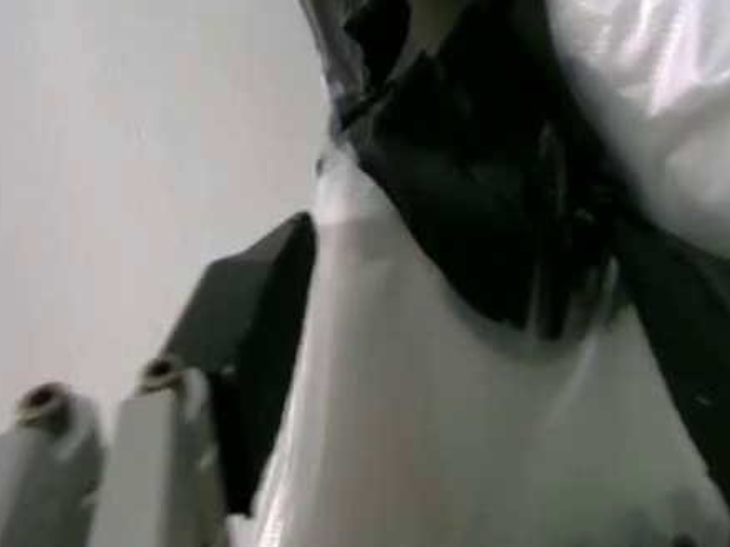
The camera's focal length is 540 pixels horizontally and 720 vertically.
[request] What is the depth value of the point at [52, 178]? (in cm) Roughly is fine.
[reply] Approximately 26 cm.
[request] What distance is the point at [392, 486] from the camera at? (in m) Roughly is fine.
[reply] Approximately 0.14 m.
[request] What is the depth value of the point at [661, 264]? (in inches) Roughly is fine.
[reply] Approximately 4 in.
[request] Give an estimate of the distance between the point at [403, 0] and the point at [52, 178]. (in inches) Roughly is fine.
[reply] Approximately 8 in.
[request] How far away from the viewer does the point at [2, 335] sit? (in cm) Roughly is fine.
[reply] Approximately 31 cm.
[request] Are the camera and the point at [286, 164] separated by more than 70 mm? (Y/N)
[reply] Y.
